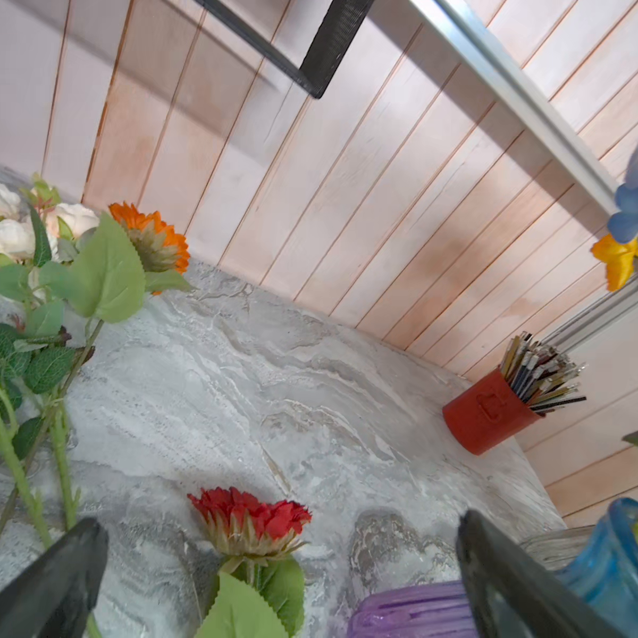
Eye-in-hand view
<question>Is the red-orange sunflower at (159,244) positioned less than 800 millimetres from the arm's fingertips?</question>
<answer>Yes</answer>
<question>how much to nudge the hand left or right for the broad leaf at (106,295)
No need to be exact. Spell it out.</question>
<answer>Left: one hundred fifty-four millimetres</answer>
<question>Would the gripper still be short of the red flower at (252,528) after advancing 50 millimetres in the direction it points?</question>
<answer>Yes</answer>
